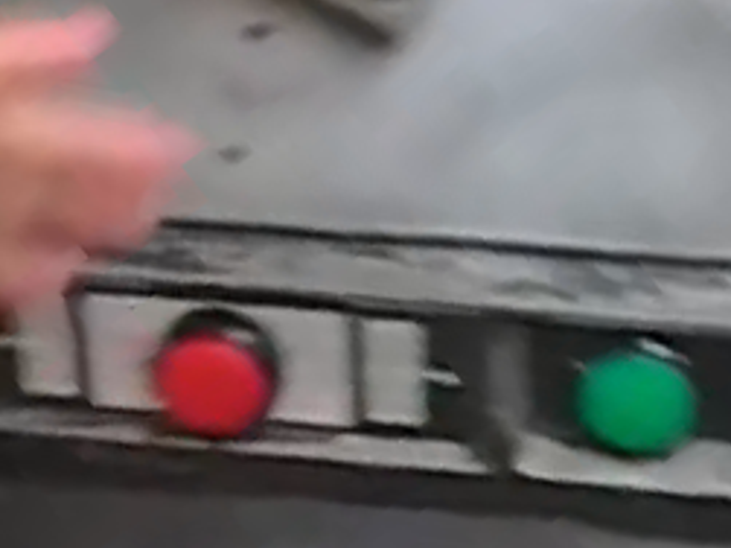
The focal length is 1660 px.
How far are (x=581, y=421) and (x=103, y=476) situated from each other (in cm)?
16.6

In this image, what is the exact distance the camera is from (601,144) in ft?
1.738

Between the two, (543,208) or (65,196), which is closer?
(65,196)

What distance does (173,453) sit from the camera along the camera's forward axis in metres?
0.580

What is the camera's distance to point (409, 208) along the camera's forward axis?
0.544 metres

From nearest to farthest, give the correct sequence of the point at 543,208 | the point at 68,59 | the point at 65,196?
the point at 68,59 < the point at 65,196 < the point at 543,208

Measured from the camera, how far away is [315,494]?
575 mm

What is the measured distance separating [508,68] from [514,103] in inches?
0.50

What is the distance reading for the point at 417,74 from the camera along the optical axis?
555mm

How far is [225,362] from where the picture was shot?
0.558m

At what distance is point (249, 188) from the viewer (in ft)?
1.812

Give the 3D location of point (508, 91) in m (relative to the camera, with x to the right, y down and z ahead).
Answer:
(0.047, -0.060, 0.545)

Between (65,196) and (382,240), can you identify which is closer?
(65,196)

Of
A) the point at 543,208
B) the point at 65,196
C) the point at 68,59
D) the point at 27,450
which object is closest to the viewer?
the point at 68,59

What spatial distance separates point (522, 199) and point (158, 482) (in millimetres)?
162

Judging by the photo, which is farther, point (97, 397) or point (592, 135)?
point (97, 397)

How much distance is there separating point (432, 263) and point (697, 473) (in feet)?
0.375

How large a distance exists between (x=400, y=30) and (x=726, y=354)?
0.498 ft

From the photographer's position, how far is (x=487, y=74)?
54.9 centimetres

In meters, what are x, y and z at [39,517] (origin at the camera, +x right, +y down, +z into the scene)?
(-0.111, 0.083, 0.586)

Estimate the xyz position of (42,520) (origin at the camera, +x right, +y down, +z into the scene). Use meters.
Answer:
(-0.110, 0.084, 0.586)

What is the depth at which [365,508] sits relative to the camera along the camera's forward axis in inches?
22.58

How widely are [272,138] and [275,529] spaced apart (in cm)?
13.4
